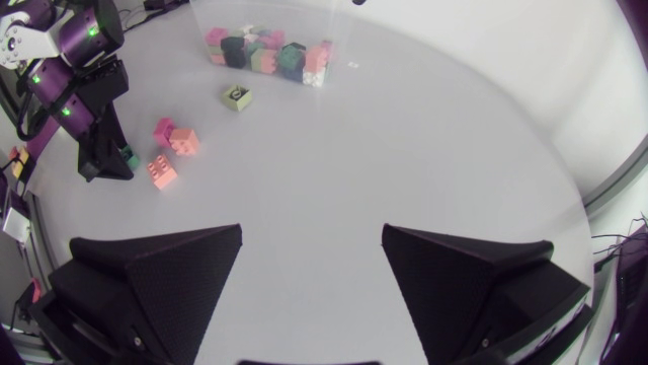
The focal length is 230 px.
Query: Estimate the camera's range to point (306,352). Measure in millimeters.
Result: Maybe 172 mm.
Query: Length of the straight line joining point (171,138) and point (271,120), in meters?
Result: My estimate is 0.142 m.
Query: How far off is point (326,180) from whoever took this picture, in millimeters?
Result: The camera is 272 mm from point (326,180).
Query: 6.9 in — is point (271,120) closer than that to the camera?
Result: nope
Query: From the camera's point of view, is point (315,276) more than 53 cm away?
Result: nope
